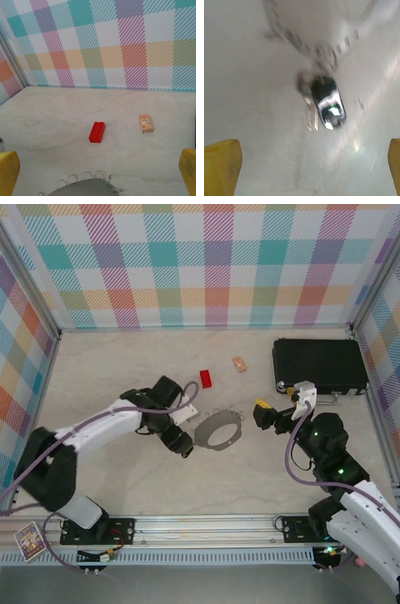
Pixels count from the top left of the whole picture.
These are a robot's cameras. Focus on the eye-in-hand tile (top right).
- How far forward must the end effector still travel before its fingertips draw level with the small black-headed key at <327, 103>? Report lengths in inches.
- 3.0 in
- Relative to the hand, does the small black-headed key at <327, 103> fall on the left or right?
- Right
